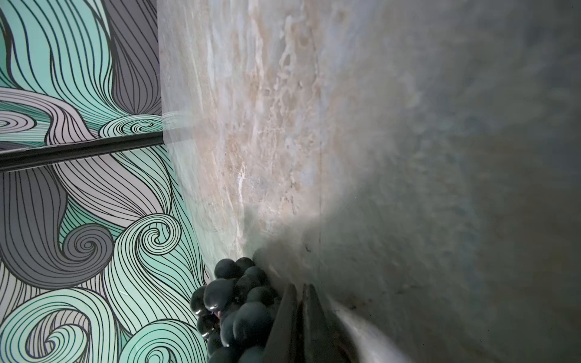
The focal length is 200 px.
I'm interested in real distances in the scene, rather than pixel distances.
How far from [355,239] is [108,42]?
1.370 ft

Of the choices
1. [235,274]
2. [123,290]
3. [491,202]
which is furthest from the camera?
[123,290]

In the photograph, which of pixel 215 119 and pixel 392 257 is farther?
pixel 215 119

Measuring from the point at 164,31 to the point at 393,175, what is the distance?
31.2 cm

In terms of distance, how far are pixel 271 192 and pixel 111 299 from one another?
666mm

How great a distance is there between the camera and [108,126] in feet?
1.621

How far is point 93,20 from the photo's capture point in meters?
0.258

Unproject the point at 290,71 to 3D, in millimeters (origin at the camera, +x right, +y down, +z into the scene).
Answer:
(-2, -40, 81)

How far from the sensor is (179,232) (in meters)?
0.614

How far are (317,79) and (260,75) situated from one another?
0.040 m

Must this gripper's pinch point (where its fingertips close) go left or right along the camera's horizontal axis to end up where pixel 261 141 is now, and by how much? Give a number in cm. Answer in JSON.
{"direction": "left", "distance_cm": 2.0}

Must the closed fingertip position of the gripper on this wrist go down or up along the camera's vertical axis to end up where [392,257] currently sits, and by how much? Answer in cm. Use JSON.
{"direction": "up", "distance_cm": 2.8}

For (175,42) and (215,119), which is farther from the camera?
(175,42)

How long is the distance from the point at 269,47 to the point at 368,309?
108 mm

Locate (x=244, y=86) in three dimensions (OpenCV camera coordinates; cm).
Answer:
(-2.9, -5.0, 11.6)

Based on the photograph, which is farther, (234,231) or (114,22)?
(114,22)

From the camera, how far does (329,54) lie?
0.065 meters

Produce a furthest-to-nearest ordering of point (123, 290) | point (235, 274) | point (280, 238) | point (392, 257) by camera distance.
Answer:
point (123, 290), point (235, 274), point (280, 238), point (392, 257)

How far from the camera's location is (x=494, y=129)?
4.0 cm

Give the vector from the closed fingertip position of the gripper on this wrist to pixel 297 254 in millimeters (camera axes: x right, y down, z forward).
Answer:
(1, -12, 18)

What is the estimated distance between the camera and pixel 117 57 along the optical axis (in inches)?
12.63

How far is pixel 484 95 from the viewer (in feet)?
0.131

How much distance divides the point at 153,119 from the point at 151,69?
210 mm

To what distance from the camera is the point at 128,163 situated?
0.571 m

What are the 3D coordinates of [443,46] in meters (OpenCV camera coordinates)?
(0.031, -0.026, 0.043)

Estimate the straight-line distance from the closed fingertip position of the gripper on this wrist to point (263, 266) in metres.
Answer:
0.069

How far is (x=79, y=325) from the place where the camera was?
48.2 centimetres
